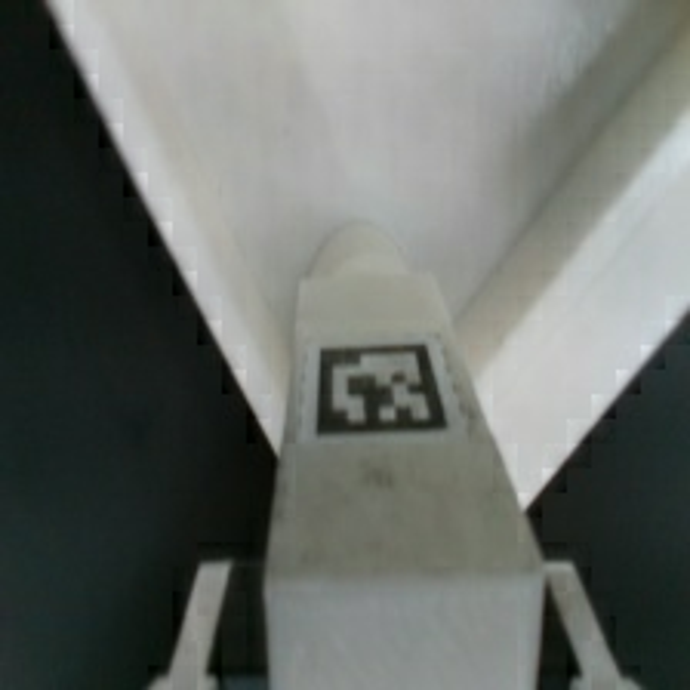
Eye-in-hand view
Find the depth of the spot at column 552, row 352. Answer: Looks like 5 in.
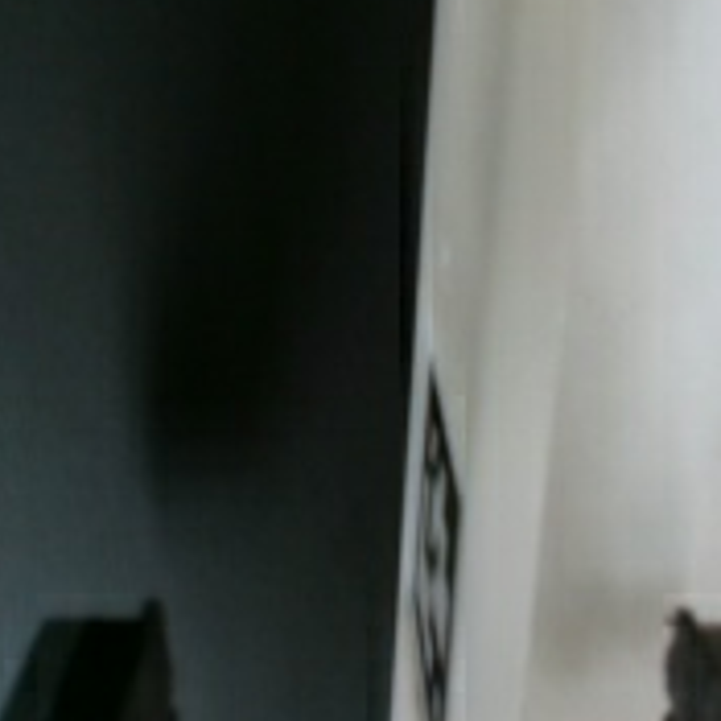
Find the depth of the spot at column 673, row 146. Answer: Looks like 3 in.
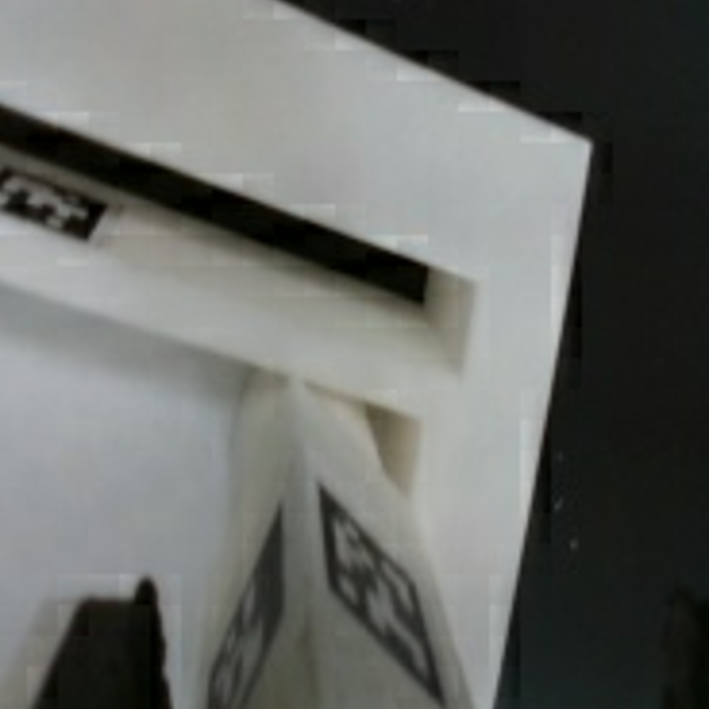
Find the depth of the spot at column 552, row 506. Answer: Looks like 7 in.
